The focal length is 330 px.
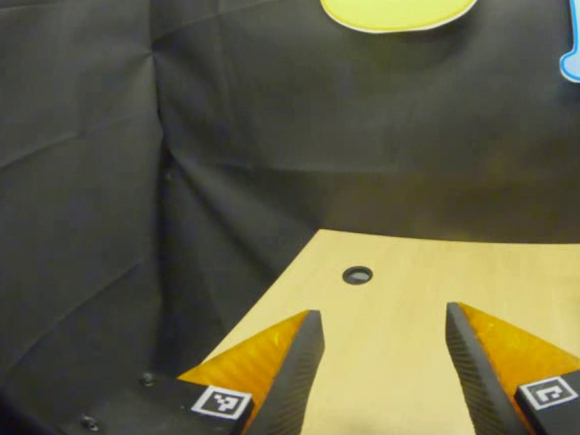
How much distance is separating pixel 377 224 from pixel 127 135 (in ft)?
2.23

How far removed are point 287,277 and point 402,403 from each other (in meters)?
0.37

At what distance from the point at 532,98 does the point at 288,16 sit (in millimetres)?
517

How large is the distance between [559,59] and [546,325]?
52.4cm

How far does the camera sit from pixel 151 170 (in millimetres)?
840

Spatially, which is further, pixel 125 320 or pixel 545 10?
pixel 125 320

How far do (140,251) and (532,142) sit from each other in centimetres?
97.3

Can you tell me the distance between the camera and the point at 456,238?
0.61 m

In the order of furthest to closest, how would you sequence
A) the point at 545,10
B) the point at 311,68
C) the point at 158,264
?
the point at 158,264, the point at 311,68, the point at 545,10

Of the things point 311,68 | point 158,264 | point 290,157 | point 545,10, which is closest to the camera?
point 545,10

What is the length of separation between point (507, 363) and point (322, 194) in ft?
2.10

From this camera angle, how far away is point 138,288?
830 mm

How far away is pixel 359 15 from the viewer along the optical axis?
0.47 metres

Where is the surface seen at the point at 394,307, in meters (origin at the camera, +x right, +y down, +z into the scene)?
(0.170, 0.182, 0.517)

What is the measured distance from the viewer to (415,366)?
0.40 meters

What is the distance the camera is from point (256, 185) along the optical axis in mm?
795

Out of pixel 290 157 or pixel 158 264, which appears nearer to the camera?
pixel 290 157

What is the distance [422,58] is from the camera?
465 mm

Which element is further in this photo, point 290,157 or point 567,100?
point 290,157

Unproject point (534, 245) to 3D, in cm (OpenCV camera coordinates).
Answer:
(50.3, 8.9, 53.6)

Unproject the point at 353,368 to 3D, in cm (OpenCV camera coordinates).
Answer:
(7.6, 25.7, 42.6)

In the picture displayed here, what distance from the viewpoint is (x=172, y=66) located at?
763mm

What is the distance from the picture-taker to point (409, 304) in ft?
1.69
